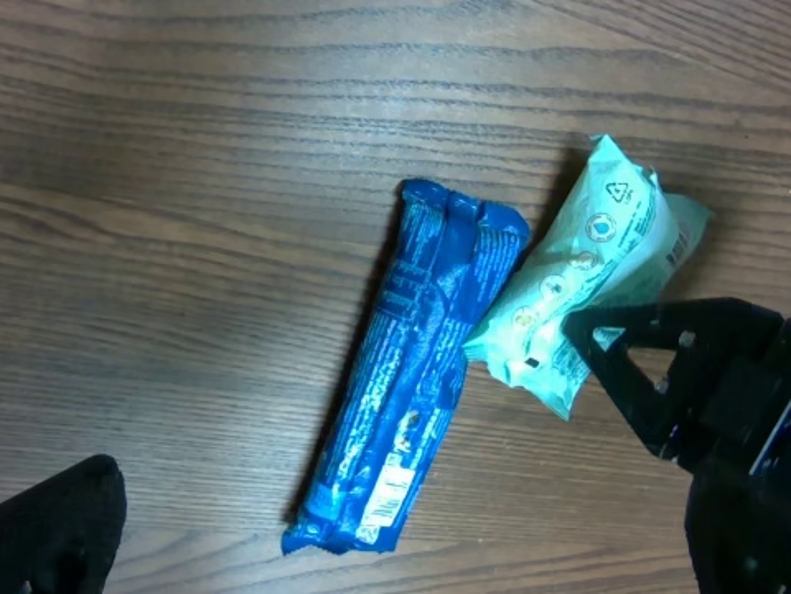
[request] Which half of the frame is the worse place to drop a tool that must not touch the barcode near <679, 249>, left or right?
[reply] right
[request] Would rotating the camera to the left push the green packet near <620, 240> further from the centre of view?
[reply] yes
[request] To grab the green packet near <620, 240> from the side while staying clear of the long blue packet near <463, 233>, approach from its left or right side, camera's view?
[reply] right
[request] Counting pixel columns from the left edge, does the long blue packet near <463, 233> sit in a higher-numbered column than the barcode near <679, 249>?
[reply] no
